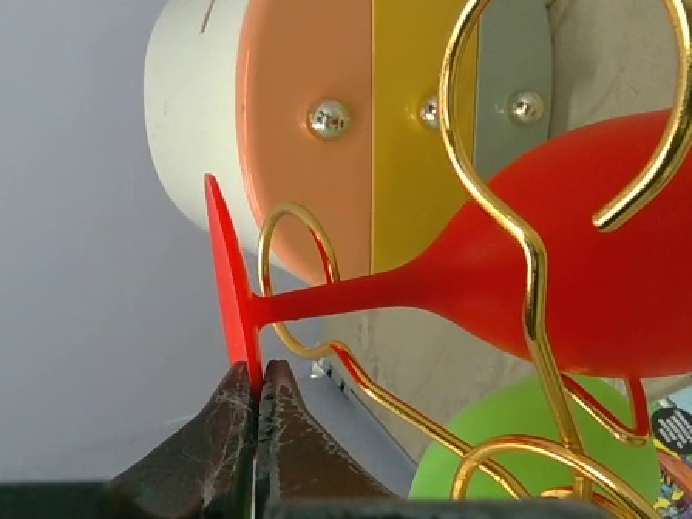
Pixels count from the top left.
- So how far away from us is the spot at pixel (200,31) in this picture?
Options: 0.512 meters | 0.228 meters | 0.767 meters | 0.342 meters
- 0.342 meters
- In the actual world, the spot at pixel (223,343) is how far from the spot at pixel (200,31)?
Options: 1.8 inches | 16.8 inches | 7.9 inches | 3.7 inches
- 16.8 inches
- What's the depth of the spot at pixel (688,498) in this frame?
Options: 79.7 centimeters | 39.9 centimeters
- 39.9 centimeters
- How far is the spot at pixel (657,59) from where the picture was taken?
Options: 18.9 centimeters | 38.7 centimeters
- 38.7 centimeters
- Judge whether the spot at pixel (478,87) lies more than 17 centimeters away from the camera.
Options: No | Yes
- Yes
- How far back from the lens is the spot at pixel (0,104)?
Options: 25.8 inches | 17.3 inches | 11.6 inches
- 17.3 inches
